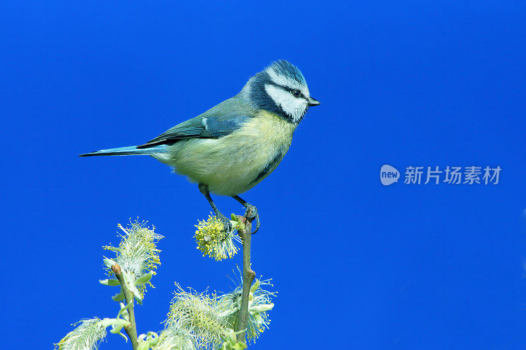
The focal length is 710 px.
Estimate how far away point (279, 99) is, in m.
0.348
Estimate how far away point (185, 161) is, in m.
0.350
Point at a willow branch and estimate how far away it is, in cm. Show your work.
Location: (246, 276)
Edges: (242, 341), (248, 209)
Apparent size = sqrt((248 - 242)**2 + (341 - 209)**2) = 132 px
Actual size ~ 5.6 cm
Depth = focal length * actual size / apparent size = 710 * 5.6 / 132 = 30.1 cm
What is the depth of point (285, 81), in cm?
34.7
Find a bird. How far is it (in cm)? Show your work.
Location: (233, 136)
Edges: (81, 156), (308, 93)
Apparent size = sqrt((308 - 81)**2 + (156 - 93)**2) = 236 px
Actual size ~ 11.6 cm
Depth = focal length * actual size / apparent size = 710 * 11.6 / 236 = 34.9 cm
